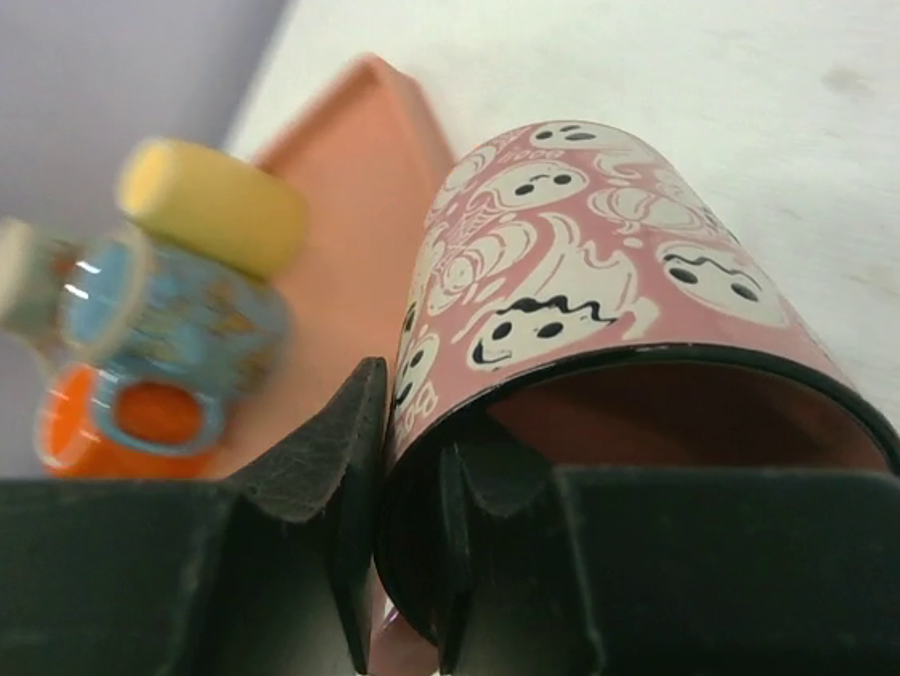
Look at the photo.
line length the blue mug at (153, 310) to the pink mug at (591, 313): 316 mm
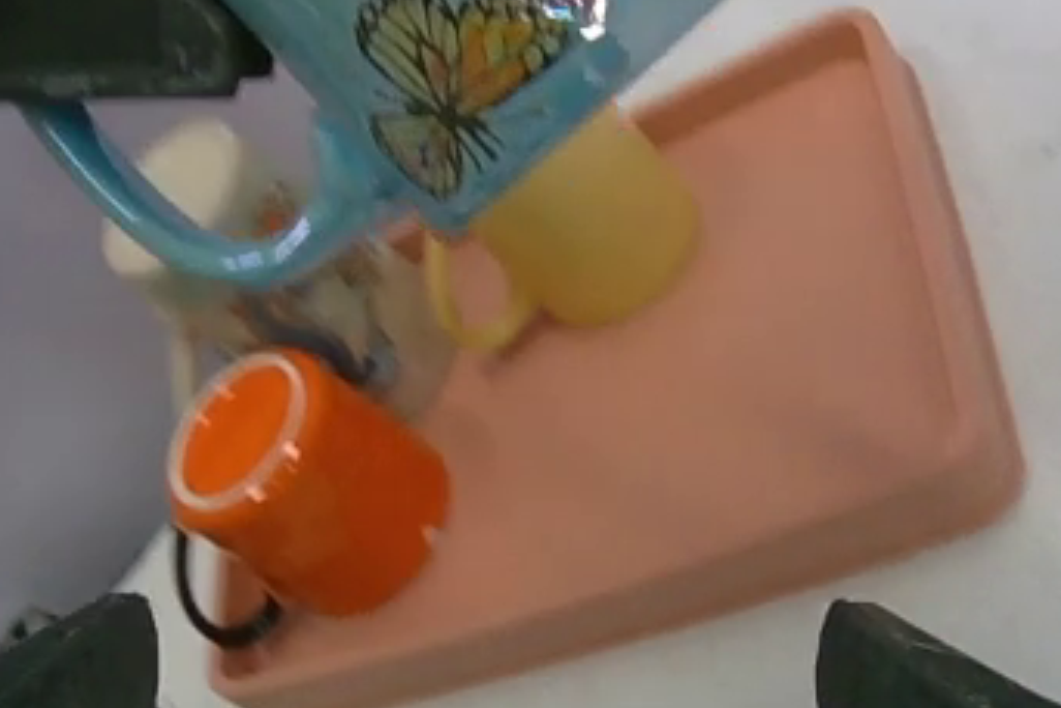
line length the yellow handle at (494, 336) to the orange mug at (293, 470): 118 mm
